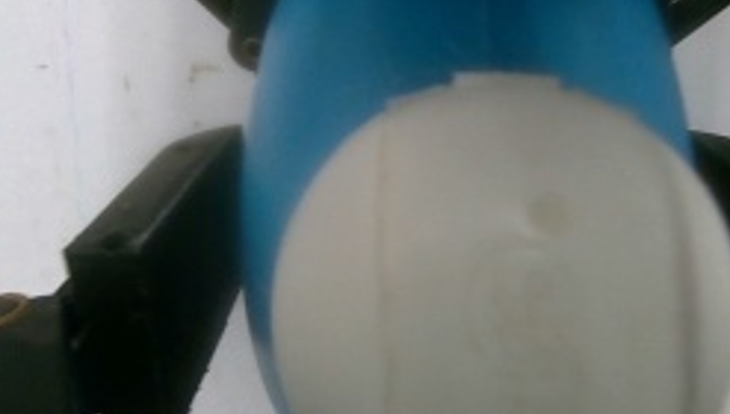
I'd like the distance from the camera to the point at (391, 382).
7.4 cm
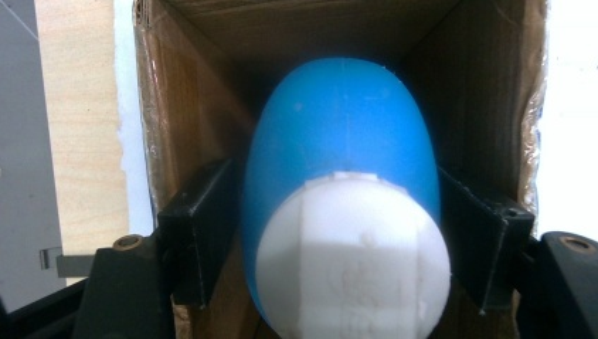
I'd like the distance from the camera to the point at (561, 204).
22.8 cm
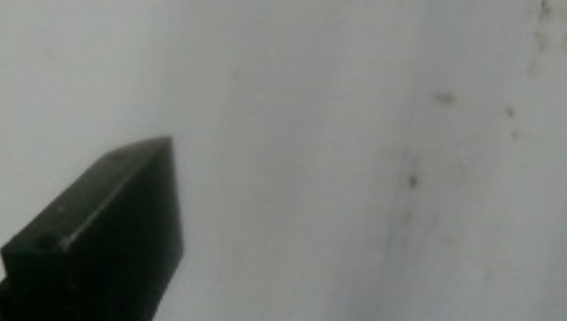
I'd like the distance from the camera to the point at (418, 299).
19.6 cm
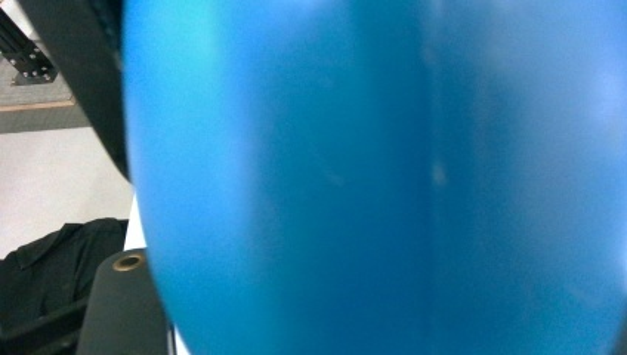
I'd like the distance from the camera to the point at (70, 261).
31.8 cm
